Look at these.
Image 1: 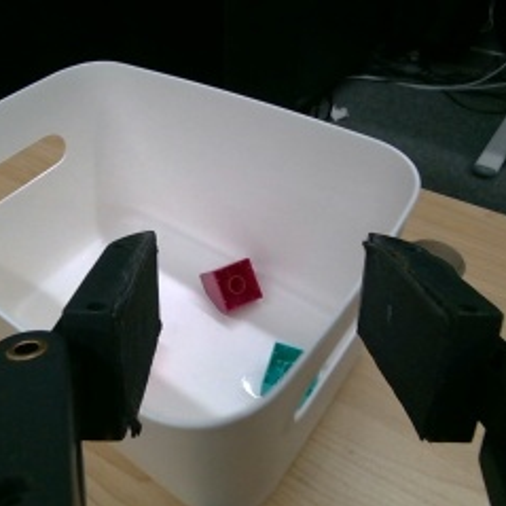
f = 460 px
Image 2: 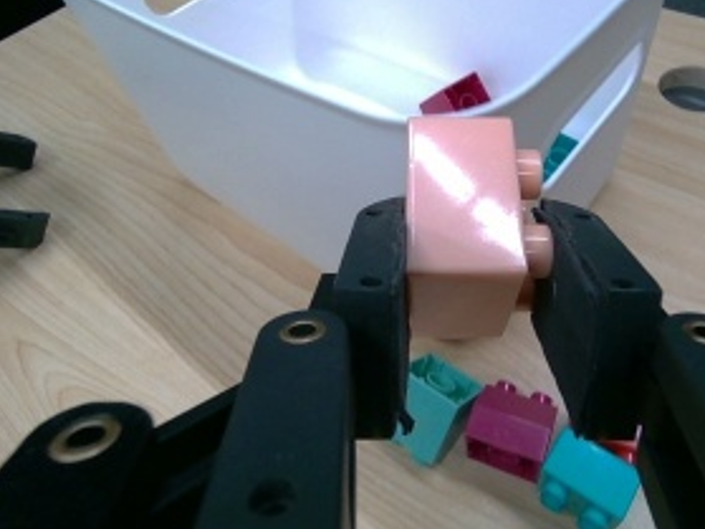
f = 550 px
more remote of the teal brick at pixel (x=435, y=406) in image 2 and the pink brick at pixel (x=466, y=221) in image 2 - the teal brick
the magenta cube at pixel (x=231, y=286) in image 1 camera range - 33.8 centimetres
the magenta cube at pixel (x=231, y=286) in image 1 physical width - 4.0 centimetres
